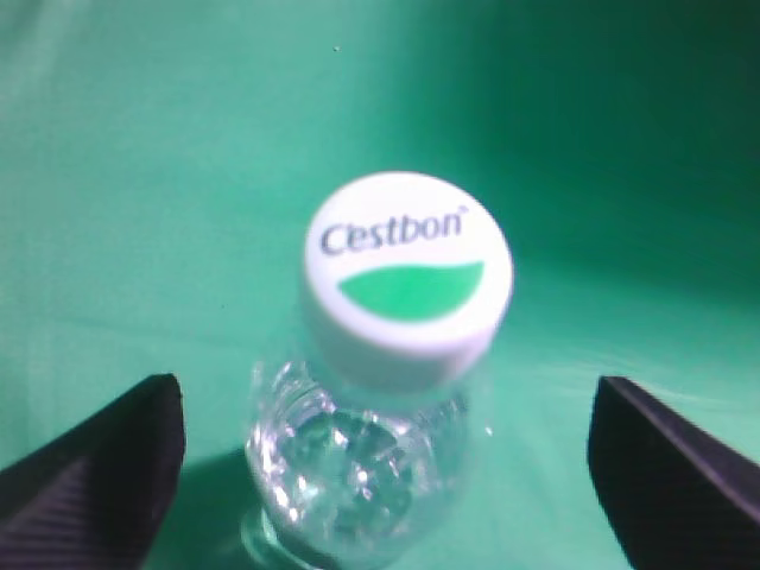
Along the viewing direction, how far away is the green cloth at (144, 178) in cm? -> ~31.3 centimetres
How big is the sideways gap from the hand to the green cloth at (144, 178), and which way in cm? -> Left: 12.9 centimetres
